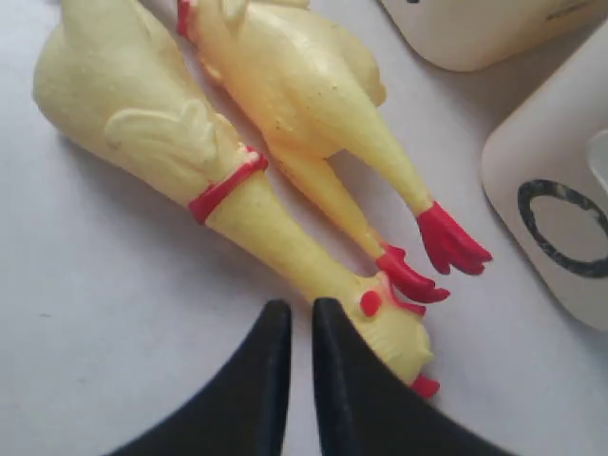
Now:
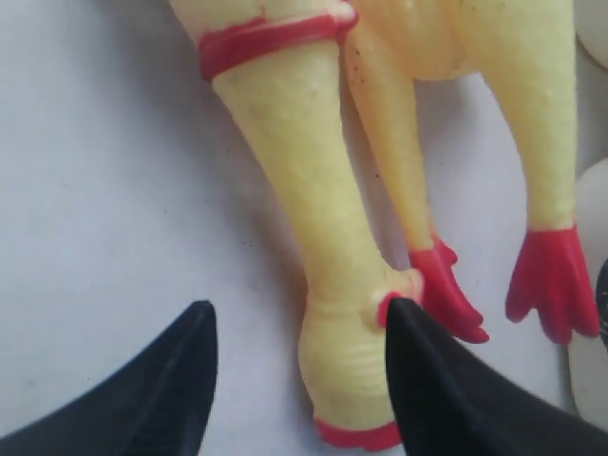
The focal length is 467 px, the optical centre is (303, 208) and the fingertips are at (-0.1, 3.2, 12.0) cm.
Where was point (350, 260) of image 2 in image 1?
[330, 284]
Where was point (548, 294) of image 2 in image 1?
[447, 249]
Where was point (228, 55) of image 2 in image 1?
[205, 208]
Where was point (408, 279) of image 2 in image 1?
[377, 279]
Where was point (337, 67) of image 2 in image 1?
[270, 181]
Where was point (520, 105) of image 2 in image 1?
[367, 156]
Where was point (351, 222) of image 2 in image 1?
[318, 262]
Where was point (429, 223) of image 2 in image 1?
[376, 238]
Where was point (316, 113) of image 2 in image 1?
[266, 213]
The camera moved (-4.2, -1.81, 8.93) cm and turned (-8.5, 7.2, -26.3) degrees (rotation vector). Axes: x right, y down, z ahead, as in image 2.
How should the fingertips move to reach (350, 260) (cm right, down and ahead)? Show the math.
In image 1: (330, 284)
Lens distortion: small
Without the rotation = (330, 284) rotated by (8.5, -7.2, 26.3) degrees = (253, 207)
Parallax in x = 253 - 350 = -97 px
Pixels from centre = 253 - 303 = -50 px
Depth = (focal length × move right - pixels from centre × move ahead) / parallax = (467 × (-4.2) - (-50) × 8.93) / (-97) = (-1961.4 - (-446.5)) / (-97) = -1514.9 / (-97) = 15.6 cm
Right of the camera = (x - centre x) × depth / focal length = (350 - 303) × 15.6 / 467 = 1.6 cm
Down from the camera = (y - centre y) × depth / focal length = (260 - 208) × 15.6 / 467 = 1.7 cm
From the fingertips = (right, down, depth) - fingertips = (1.6, 1.7, 15.6) - (-0.1, 3.2, 12.0) = (1.7, -1.5, 3.6) cm
If I closed now, would that point be between the fingertips? no
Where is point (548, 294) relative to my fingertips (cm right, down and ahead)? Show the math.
In image 1: (447, 249)
Lens distortion: small
Without the rotation = (447, 249) rotated by (8.5, -7.2, 26.3) degrees = (369, 226)
Parallax in x = 369 - 548 = -179 px
Pixels from centre = 369 - 303 = 66 px
Depth = (focal length × move right - pixels from centre × move ahead) / parallax = (467 × (-4.2) - 66 × 8.93) / (-179) = (-1961.4 - 589.38) / (-179) = -2550.78 / (-179) = 14.3 cm
Right of the camera = (x - centre x) × depth / focal length = (548 - 303) × 14.3 / 467 = 7.5 cm
Down from the camera = (y - centre y) × depth / focal length = (294 - 208) × 14.3 / 467 = 2.6 cm
From the fingertips = (right, down, depth) - fingertips = (7.5, 2.6, 14.3) - (-0.1, 3.2, 12.0) = (7.6, -0.6, 2.3) cm
If I closed now, would that point be between the fingertips? no
